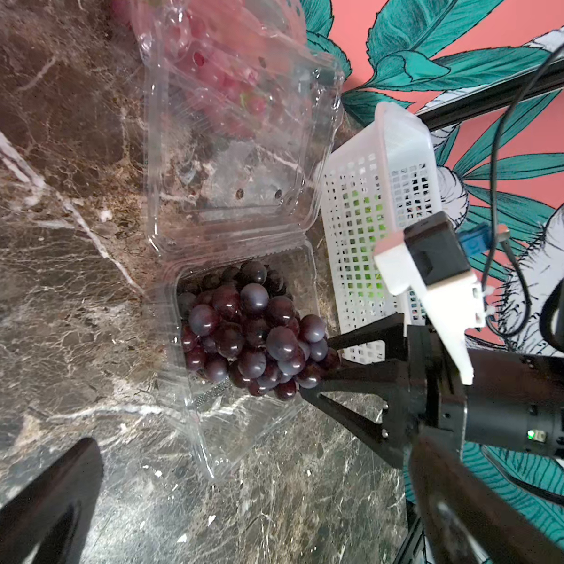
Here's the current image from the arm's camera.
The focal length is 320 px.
1. For a grab at the centre of this view, which way should the robot correct to get the white basket located at x=380, y=179, left or right?
A. right
B. left
A.
2. Rotating the image by a full turn, which half holds the white basket located at x=380, y=179, right or left?
A. left
B. right
B.
